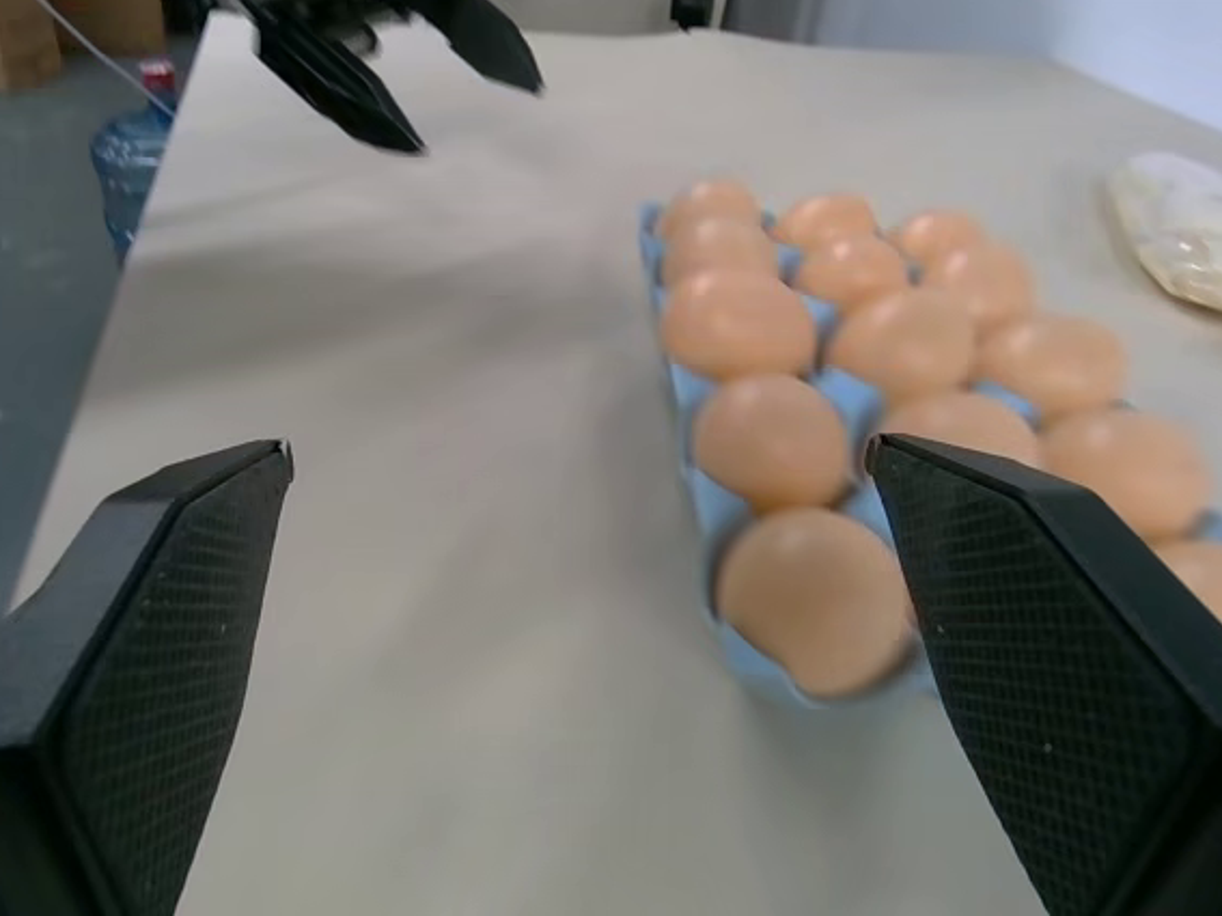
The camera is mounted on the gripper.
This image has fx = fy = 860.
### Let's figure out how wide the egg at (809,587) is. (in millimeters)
44

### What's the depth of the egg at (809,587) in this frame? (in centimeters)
19.2

